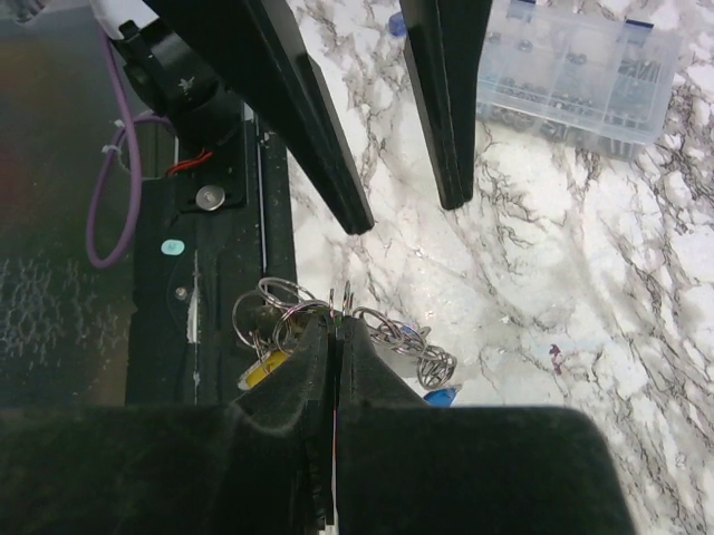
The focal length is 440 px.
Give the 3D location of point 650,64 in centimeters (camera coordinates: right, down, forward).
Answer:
(28.0, -19.9, 41.6)

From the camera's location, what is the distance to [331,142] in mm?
103

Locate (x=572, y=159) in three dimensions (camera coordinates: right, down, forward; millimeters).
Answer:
(210, -109, 428)

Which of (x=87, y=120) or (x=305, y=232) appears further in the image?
(x=87, y=120)

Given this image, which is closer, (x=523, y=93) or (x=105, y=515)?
(x=105, y=515)

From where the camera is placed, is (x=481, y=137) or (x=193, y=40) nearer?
(x=193, y=40)

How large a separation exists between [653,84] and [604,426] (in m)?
0.317

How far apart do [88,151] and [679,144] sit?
2.029ft

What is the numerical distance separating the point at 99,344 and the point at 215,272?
0.396 ft

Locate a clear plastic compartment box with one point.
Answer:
[580,77]

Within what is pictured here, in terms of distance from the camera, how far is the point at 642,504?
12.30 inches

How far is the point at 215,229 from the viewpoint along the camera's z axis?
42.9 cm

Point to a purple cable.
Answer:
(105, 166)

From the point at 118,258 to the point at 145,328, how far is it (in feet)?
0.270

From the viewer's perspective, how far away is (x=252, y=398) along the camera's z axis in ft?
0.261

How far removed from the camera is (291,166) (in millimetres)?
451

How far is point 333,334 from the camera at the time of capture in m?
0.121

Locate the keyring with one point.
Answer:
(416, 353)

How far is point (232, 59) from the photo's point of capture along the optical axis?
0.265 feet

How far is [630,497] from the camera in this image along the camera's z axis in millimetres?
315
